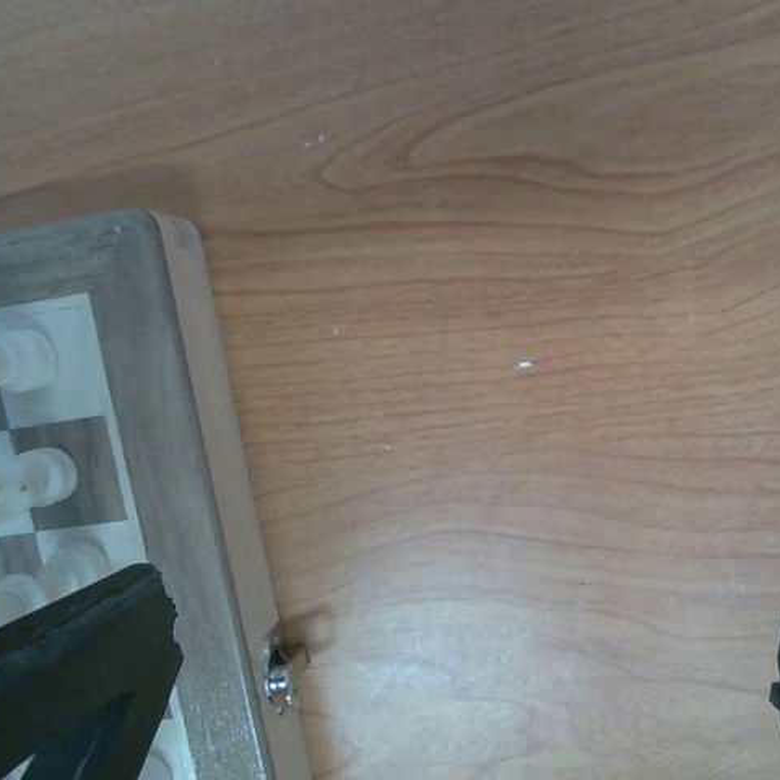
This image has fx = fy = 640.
how far to strafe and how far to raise or lower to aim at the cream-white rook located at (17, 361)
a) left by 4.9 inches / up by 0.2 inches b) right by 4.9 inches / up by 0.2 inches
Answer: a
What is the two-direction offset between the gripper axis and the small metal clasp?
a) left by 2.5 inches / up by 3.5 inches b) right by 2.5 inches / down by 3.5 inches c) left by 2.5 inches / down by 3.5 inches d) right by 2.5 inches / up by 3.5 inches
Answer: c
How far in front of the end effector tip, along its axis, is the cream-white rook located at (17, 361)?
a) 1.5 inches b) 14.3 inches c) 3.1 inches d) 6.7 inches
Answer: c
how far do I still have to push forward to be even with the small metal clasp
a) 0.9 inches b) 4.6 inches c) 1.5 inches d) 2.7 inches
Answer: d
